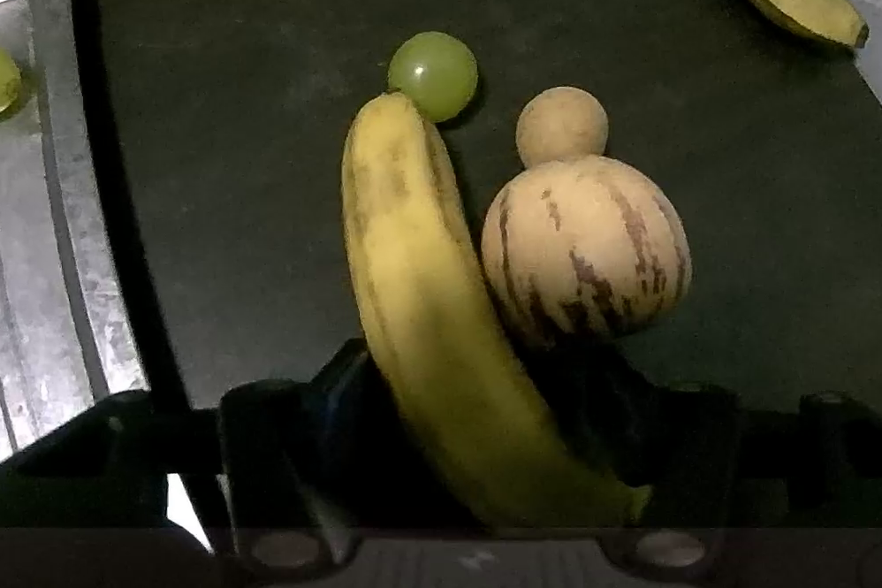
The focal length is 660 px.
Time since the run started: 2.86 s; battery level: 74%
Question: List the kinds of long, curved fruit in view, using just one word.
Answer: Banana

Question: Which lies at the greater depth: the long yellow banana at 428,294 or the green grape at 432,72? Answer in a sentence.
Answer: Ranking the long yellow banana at 428,294 and the green grape at 432,72 by depth, the farther comes out as the green grape.

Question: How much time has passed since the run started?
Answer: 2.86 seconds have passed since the run started.

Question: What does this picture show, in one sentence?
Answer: It shows a banana, a striped pale melon, a small tan ball-like object and a green grape-like fruit on a dark surface, seen above a black gripper.

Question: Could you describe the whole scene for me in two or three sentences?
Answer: A long yellow banana lies on a dark surface beside a pale melon with dark stripes, a small round tan object and a round green fruit that looks like a grape. Part of another banana shows at the top right, and part of a green round thing is at the left edge. Black gripper parts run along the bottom of the view.

